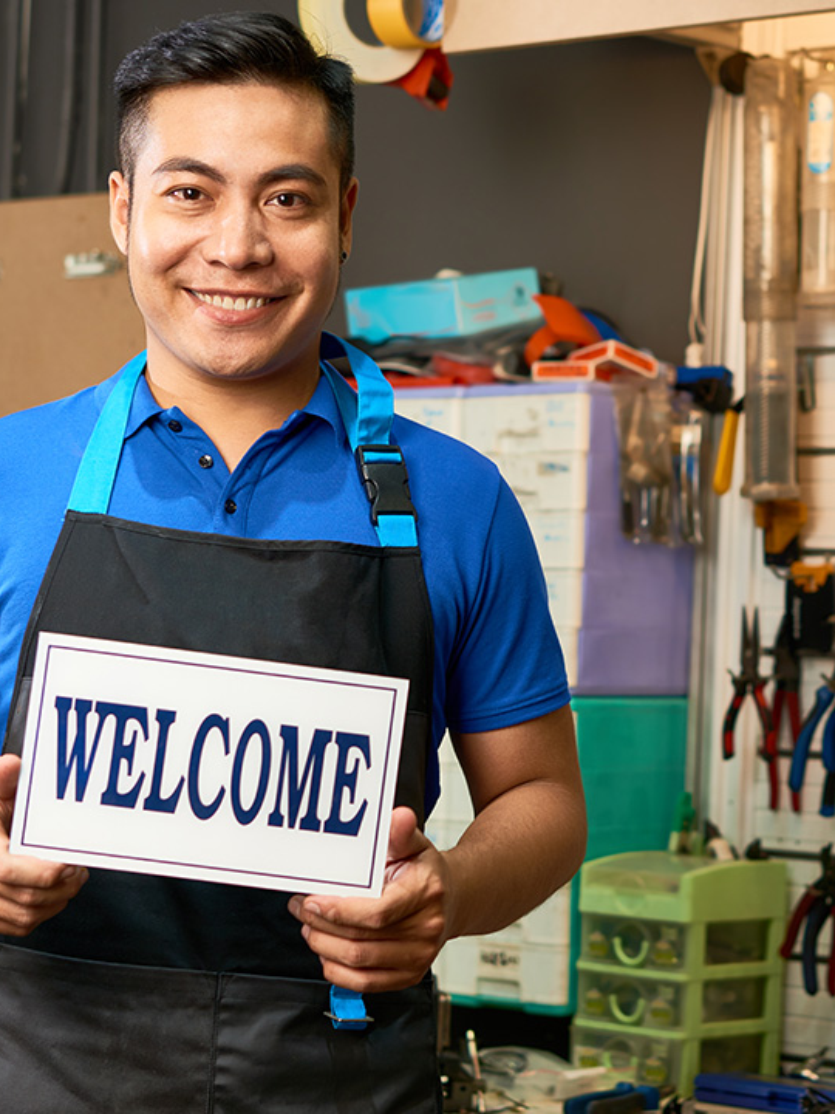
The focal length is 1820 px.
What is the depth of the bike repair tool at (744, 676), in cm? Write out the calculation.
Edge pixels: (755, 609), (724, 759)
True size across the line of sight ~ 34.8 cm
Size in the image = sqrt((755 - 724)**2 + (759 - 609)**2) = 153 px
Depth = focal length * true size / size in the image = 1820 * 34.8 / 153 = 414.0 cm
